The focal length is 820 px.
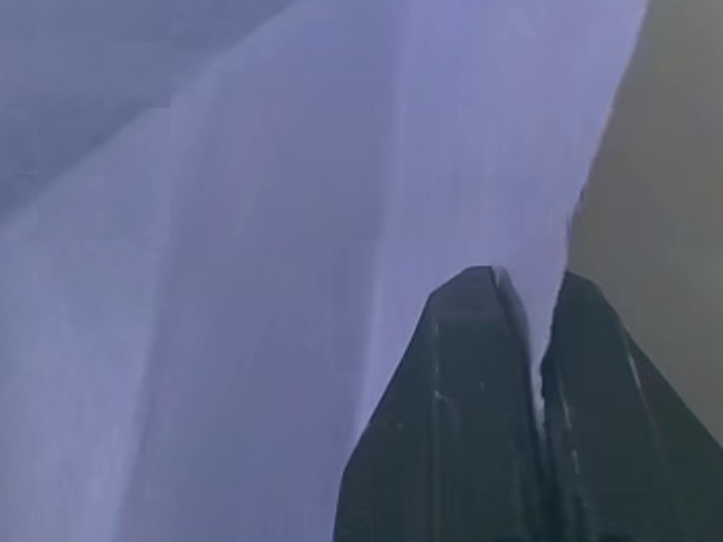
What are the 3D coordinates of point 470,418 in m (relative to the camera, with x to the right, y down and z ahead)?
(0.009, 0.012, 0.067)

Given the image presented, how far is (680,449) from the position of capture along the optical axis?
64 millimetres

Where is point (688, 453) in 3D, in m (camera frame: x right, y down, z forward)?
(0.026, 0.015, 0.064)

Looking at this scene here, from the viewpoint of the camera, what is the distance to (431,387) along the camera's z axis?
6.9cm

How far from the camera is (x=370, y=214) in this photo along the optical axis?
0.131 m

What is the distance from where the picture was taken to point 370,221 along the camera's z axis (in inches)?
5.14

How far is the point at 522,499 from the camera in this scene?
61 millimetres

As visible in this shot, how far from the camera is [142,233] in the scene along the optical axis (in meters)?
0.157

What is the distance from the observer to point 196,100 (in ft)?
0.496

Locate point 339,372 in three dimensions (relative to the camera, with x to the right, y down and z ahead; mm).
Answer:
(-3, 15, 126)

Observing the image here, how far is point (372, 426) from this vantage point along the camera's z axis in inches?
2.71

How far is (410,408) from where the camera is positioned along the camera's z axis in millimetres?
69
